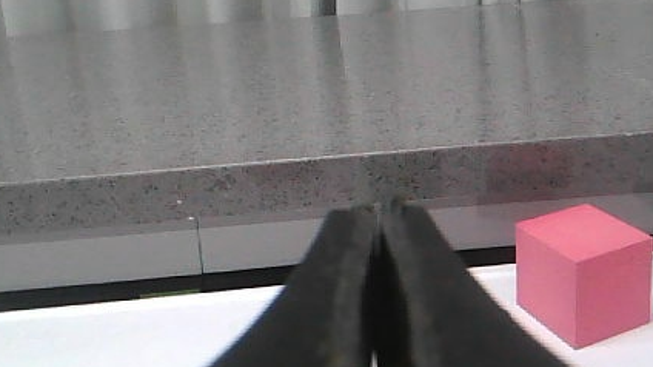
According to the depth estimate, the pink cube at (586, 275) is 448 mm from the camera.
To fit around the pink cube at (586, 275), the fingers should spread 84 mm.
